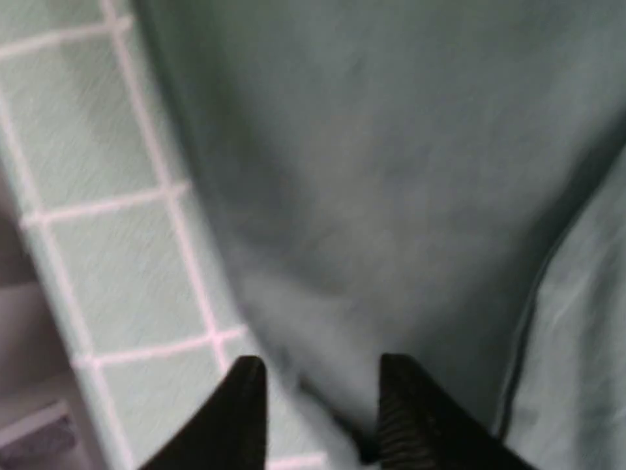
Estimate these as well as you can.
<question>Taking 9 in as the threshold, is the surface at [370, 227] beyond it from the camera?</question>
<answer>no</answer>
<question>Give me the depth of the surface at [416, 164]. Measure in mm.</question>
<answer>Approximately 162 mm.</answer>
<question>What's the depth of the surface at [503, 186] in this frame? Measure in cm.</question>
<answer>That's 15.9 cm.</answer>
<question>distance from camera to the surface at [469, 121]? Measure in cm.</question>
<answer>15.8 cm, roughly.</answer>
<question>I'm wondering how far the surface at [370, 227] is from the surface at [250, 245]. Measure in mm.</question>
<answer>That's roughly 36 mm.</answer>
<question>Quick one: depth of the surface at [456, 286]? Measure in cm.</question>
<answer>Estimated at 16.7 cm.</answer>
